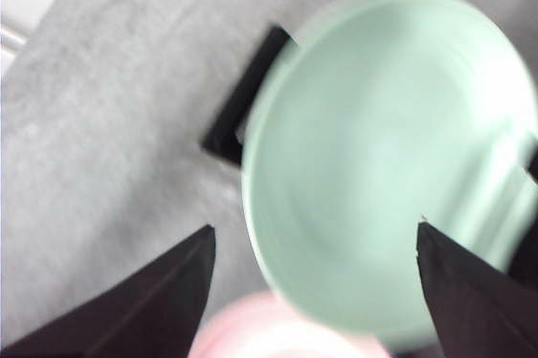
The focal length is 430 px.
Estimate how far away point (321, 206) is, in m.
0.26
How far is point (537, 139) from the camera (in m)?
0.26
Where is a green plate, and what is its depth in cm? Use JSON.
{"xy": [392, 155], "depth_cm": 27.1}
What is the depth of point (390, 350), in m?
0.31
